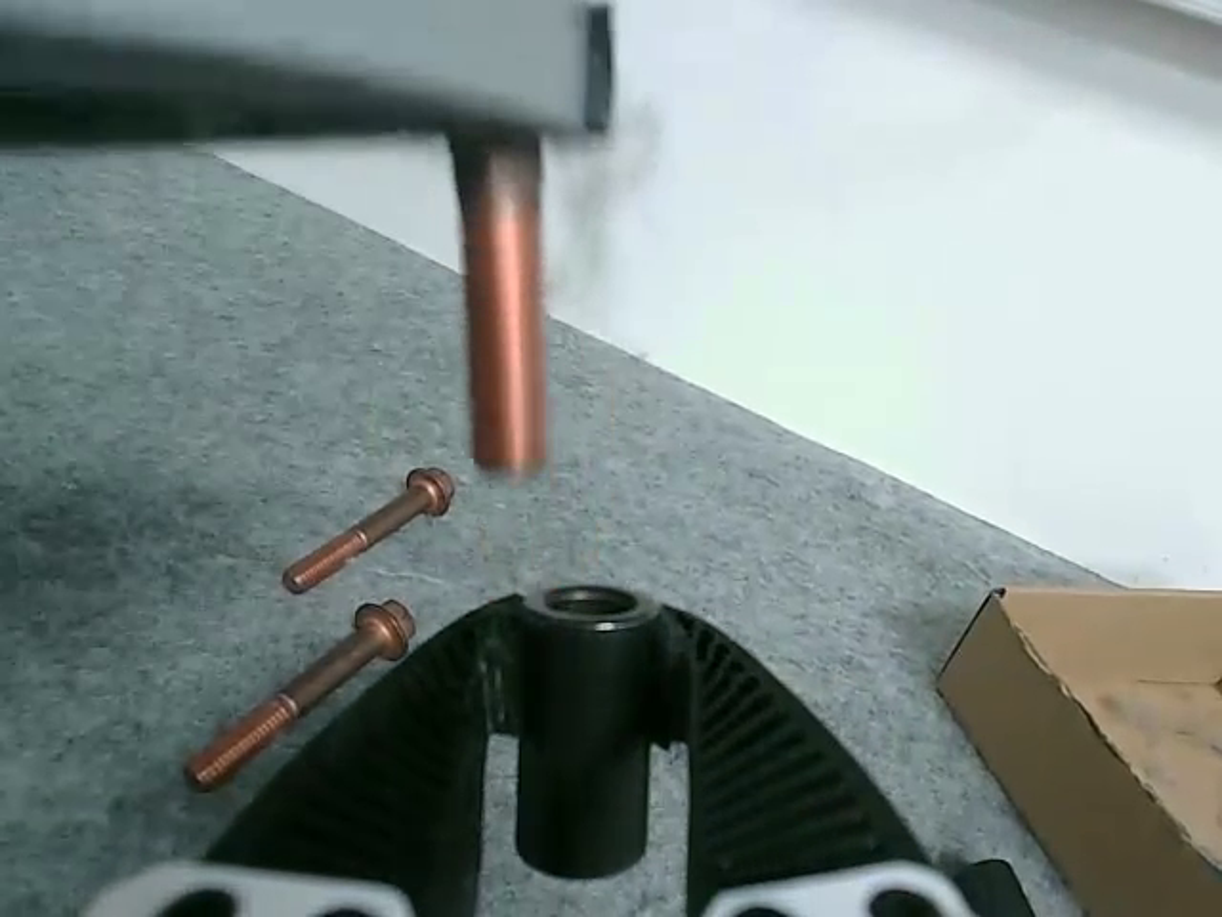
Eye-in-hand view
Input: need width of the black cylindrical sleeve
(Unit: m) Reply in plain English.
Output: The real width of the black cylindrical sleeve is roughly 0.017 metres.
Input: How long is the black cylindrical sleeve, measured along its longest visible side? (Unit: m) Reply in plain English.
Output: The real-world length of the black cylindrical sleeve comes to approximately 0.039 metres.
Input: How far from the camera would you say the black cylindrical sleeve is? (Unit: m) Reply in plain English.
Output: The black cylindrical sleeve lies at roughly 0.114 metres from the camera.
